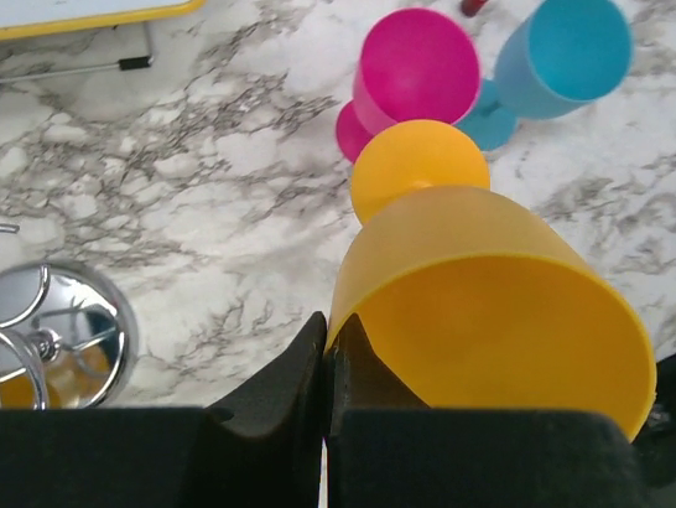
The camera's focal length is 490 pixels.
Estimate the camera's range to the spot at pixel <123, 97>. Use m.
~0.456 m.
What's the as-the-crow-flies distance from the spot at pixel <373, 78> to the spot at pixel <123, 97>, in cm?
~23.8 cm.
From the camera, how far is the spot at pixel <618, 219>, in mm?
~516 mm.
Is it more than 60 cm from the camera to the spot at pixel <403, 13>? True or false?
False.
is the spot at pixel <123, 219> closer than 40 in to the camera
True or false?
True.
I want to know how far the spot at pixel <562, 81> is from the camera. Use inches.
~15.4 in.
